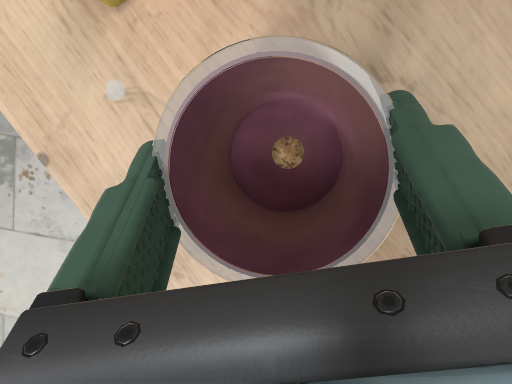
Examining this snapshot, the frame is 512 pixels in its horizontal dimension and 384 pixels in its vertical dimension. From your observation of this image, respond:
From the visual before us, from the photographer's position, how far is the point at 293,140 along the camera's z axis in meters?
0.231

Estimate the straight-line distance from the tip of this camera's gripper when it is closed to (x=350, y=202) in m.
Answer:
0.040

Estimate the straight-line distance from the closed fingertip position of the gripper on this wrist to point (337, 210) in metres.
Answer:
0.042

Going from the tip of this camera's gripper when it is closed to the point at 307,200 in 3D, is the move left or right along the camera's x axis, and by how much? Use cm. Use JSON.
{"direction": "right", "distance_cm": 2.0}

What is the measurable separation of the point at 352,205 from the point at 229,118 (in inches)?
2.69

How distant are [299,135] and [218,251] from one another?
0.313 feet

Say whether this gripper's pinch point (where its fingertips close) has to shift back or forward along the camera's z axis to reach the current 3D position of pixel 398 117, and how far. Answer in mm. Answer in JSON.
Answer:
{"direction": "back", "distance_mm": 31}

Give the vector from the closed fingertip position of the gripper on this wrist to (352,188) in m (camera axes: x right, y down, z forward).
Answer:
(0.034, 0.016, 0.016)

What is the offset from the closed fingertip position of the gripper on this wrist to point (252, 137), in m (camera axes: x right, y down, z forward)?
(-0.009, -0.012, 0.057)

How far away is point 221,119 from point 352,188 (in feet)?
0.212

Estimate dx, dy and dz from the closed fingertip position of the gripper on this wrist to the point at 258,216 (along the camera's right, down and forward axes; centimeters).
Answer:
(-0.6, 2.9, 3.8)

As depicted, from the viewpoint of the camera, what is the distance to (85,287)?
0.305 ft

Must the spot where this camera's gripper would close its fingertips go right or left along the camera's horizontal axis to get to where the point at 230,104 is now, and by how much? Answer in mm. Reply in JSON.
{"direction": "left", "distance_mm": 18}

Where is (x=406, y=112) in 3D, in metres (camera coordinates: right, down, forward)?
(0.047, -0.025, 0.122)

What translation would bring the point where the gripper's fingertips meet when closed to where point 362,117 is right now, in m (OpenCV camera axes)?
(0.031, -0.010, -0.010)

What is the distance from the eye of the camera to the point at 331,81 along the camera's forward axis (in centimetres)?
13.9

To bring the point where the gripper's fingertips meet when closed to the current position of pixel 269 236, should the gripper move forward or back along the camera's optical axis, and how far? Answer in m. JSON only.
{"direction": "forward", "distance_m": 0.021}

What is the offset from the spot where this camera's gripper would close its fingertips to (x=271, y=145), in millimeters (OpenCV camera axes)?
(1, -9, 69)

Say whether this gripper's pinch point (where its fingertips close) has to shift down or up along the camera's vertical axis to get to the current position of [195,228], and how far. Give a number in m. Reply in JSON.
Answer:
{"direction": "down", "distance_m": 0.031}

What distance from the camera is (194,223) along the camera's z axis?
14.9 centimetres
